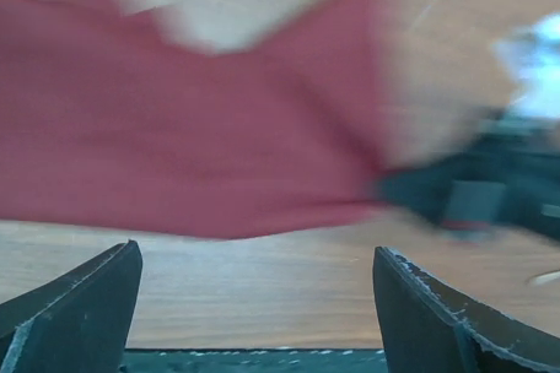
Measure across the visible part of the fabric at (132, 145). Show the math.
Physical size ≈ 16.5 cm
Opposite edges: (131, 230), (134, 13)
Apparent size = √((134 - 131)² + (230 - 13)²) = 217 px
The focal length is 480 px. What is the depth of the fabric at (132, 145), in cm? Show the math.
Depth = focal length × physical size / apparent size = 480 × 16.5 / 217 = 36.5 cm
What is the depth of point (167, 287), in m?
0.389
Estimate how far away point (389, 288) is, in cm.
12.7
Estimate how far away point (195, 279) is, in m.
0.398
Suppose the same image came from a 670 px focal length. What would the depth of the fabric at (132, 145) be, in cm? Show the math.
Depth = focal length × physical size / apparent size = 670 × 16.5 / 217 = 50.9 cm
